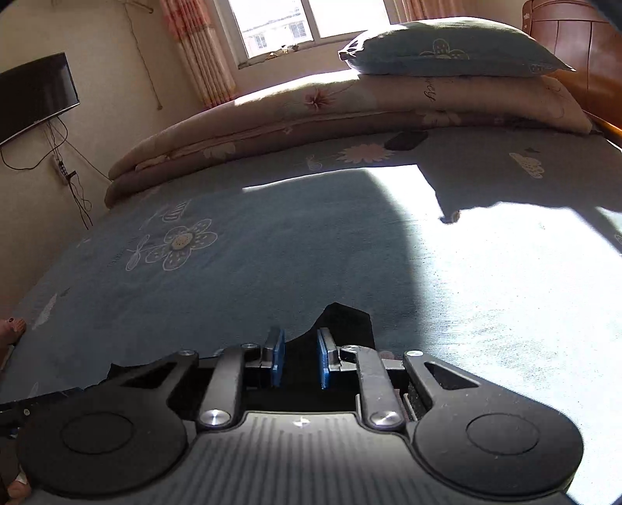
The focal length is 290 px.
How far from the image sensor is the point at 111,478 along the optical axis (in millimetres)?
34

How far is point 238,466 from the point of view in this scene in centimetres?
4.5

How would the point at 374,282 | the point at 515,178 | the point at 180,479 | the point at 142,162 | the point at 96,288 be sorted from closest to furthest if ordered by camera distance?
1. the point at 180,479
2. the point at 374,282
3. the point at 515,178
4. the point at 96,288
5. the point at 142,162

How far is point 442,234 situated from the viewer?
0.368 meters

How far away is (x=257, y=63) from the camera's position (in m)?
2.019

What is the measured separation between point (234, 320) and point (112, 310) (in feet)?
0.907

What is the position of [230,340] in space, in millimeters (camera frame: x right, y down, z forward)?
(-83, 85, 325)

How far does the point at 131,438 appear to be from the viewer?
0.046 m

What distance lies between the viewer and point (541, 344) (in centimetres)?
20.5

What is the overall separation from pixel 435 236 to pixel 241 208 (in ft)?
1.297

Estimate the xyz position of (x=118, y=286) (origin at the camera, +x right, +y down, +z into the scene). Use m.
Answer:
(-0.373, 0.038, 0.506)

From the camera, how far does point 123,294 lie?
0.475 m

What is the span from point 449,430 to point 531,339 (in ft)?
0.840

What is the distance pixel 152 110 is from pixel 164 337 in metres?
2.418

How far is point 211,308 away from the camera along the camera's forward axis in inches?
14.87

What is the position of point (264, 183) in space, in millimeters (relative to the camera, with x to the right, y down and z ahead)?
(-90, -203, 679)

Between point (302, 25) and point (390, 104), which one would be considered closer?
point (390, 104)

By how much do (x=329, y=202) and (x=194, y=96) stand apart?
97.19 inches

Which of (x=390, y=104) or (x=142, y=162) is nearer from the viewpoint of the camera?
(x=390, y=104)

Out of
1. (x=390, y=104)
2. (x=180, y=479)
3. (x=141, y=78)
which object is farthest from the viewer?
(x=141, y=78)

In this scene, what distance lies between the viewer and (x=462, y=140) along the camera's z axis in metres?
0.618

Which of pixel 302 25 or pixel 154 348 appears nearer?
pixel 154 348

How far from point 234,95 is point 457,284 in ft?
8.176
